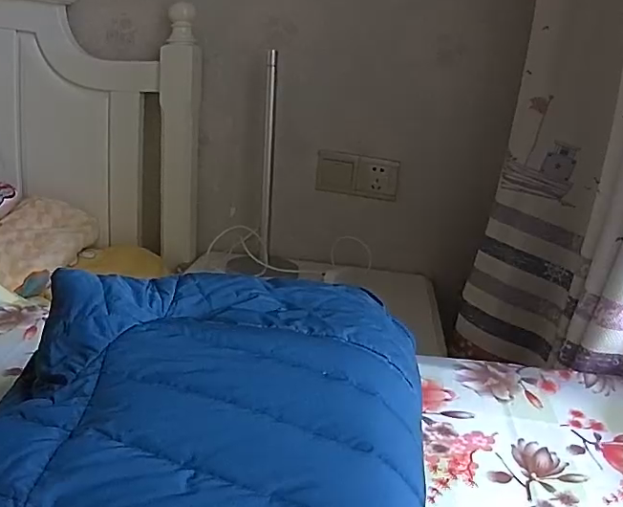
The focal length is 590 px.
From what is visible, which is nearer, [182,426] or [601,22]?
[182,426]

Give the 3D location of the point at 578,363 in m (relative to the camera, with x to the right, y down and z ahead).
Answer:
(0.283, 0.103, 0.567)

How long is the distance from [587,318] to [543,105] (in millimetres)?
438

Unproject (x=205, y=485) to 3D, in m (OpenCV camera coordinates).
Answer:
(-0.043, 0.096, 0.229)

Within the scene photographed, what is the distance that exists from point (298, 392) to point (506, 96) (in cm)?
101.9

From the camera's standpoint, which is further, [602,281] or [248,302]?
[602,281]

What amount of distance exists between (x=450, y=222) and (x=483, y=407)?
768 millimetres

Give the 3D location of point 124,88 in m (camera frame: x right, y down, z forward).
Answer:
(-0.380, -0.361, 1.172)

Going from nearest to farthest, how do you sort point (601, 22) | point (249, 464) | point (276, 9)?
point (249, 464)
point (601, 22)
point (276, 9)

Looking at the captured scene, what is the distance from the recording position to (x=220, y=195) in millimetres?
1251

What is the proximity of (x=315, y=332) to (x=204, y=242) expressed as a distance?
0.943 meters

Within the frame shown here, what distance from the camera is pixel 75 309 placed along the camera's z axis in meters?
0.327

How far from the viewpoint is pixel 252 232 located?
126.7cm

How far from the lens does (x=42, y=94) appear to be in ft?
3.902

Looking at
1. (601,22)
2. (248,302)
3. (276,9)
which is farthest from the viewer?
(276,9)

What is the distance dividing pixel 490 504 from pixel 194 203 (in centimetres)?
98.5

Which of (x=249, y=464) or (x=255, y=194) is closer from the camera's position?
(x=249, y=464)

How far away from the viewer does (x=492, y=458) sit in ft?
1.410

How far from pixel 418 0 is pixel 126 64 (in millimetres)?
608

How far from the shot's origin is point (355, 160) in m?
1.211

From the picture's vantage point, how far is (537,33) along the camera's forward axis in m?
0.886

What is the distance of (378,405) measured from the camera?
0.313 m

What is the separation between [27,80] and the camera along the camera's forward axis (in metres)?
1.184
